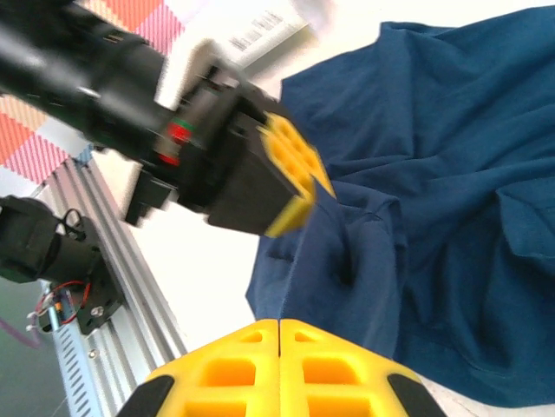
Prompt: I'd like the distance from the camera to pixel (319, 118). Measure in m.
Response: 0.390 metres

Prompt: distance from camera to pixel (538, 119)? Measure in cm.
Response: 27.3 centimetres

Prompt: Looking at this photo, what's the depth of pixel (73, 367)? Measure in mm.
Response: 412 millimetres

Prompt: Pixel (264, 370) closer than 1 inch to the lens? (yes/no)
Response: No

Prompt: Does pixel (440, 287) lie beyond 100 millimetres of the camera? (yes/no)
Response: Yes

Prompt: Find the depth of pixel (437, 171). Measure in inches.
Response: 11.7 inches

